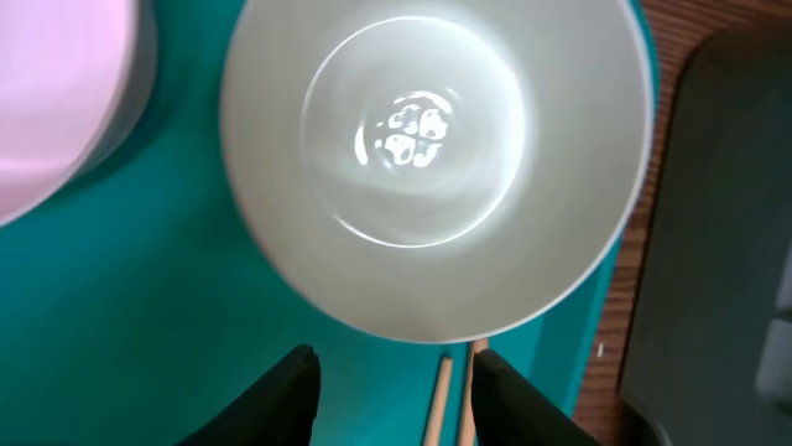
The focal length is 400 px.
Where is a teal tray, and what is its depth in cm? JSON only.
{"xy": [152, 315], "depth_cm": 14.8}
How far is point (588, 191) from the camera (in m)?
0.12
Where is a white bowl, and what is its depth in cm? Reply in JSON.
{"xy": [438, 122], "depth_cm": 14.4}
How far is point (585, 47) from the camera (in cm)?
11.7
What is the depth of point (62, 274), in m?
0.14
